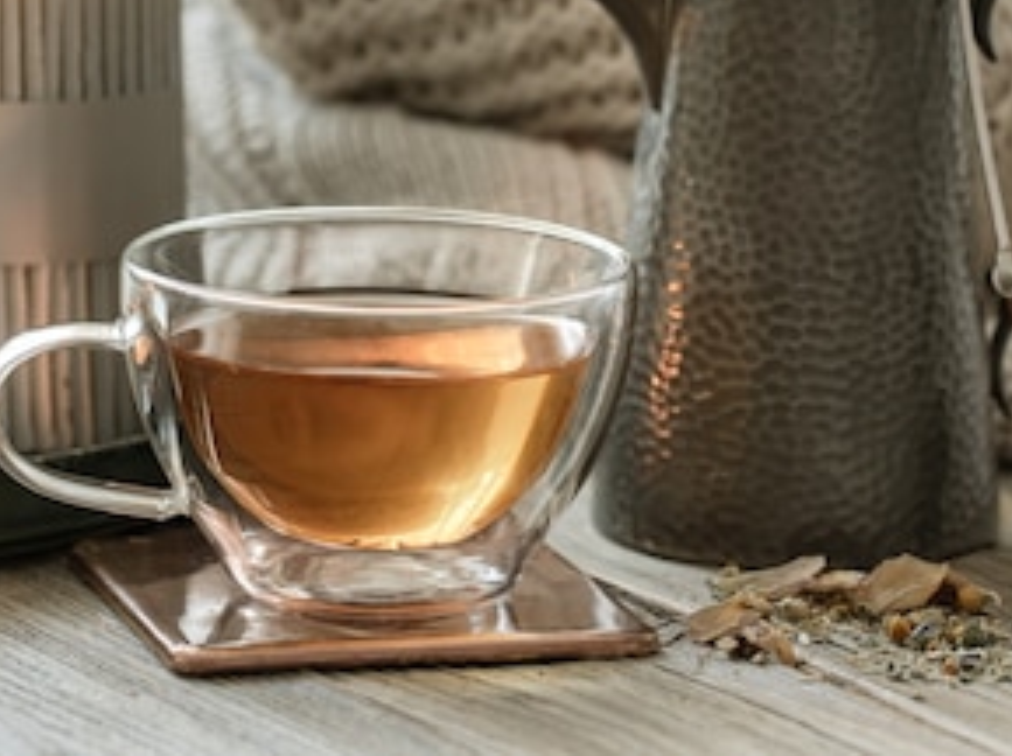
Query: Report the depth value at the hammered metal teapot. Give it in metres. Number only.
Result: 0.961
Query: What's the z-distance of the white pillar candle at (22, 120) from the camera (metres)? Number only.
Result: 0.986
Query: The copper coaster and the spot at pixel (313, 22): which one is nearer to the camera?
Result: copper coaster
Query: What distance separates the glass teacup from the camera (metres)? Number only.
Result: 0.900
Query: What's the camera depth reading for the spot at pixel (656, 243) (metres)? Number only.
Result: 0.982
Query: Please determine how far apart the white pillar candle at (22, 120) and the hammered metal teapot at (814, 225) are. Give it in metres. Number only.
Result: 0.170
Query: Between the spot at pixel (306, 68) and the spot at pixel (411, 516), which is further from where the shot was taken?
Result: spot at pixel (306, 68)
